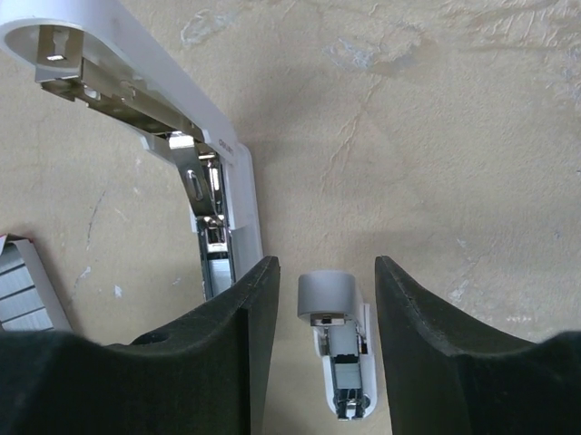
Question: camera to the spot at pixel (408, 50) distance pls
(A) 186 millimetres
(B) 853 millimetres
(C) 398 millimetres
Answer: (A)

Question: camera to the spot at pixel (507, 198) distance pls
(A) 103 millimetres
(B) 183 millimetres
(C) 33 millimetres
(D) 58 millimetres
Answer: (B)

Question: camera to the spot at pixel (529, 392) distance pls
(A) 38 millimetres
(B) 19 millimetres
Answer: (A)

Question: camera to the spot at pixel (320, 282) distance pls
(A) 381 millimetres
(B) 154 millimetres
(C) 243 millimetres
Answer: (B)

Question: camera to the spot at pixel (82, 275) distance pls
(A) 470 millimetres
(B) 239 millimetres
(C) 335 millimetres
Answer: (B)

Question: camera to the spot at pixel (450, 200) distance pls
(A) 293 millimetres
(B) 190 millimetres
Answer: (B)

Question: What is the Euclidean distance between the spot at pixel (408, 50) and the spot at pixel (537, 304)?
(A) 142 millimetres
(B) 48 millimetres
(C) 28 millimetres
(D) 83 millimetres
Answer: (A)

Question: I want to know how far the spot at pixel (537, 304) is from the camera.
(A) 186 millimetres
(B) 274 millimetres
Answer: (A)

